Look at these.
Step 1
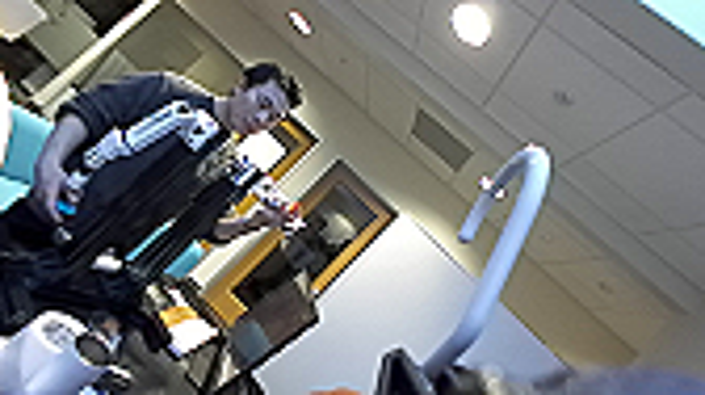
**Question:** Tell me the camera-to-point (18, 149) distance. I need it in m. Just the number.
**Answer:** 1.83

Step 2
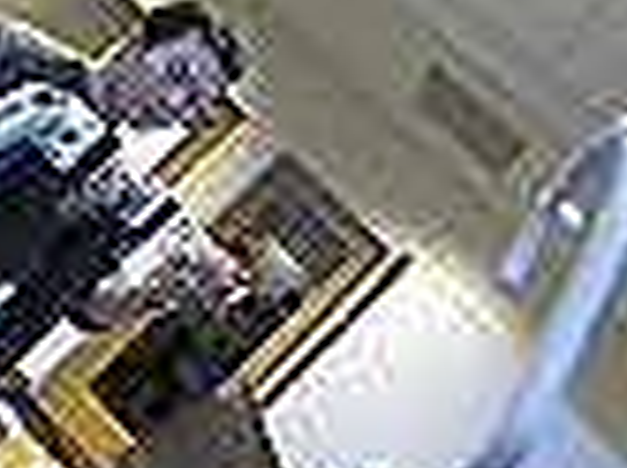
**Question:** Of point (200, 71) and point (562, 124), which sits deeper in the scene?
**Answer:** point (562, 124)

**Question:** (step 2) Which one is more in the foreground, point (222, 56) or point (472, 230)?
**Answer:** point (222, 56)

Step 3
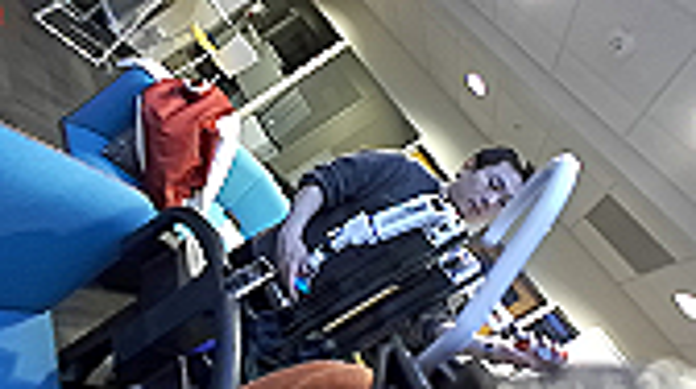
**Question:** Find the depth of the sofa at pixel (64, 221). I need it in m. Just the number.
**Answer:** 0.72

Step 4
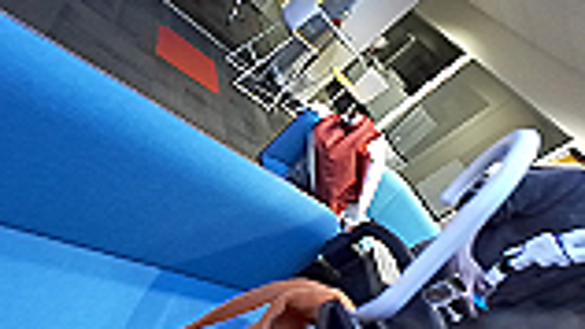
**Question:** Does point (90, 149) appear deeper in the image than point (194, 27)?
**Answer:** Nope.

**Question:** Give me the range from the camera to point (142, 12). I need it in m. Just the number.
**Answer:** 2.90

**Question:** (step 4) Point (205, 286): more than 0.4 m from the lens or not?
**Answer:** Yep.

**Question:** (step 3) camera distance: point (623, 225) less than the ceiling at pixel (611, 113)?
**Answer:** Nope.

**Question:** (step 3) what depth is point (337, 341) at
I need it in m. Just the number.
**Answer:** 1.00

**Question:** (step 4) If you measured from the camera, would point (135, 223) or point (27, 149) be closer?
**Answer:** point (27, 149)

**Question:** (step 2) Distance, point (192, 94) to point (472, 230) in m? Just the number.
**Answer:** 3.22

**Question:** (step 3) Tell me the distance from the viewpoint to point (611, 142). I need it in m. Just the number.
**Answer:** 2.43

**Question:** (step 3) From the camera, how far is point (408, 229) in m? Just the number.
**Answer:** 0.85

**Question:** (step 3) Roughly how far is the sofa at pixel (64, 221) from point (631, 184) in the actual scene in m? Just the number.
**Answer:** 2.87

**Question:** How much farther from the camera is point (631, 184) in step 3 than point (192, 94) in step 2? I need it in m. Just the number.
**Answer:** 1.18

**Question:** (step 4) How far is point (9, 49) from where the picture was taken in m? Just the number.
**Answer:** 0.49

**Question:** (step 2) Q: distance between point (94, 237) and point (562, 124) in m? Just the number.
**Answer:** 2.13

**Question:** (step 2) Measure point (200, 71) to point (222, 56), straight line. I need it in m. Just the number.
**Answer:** 0.06

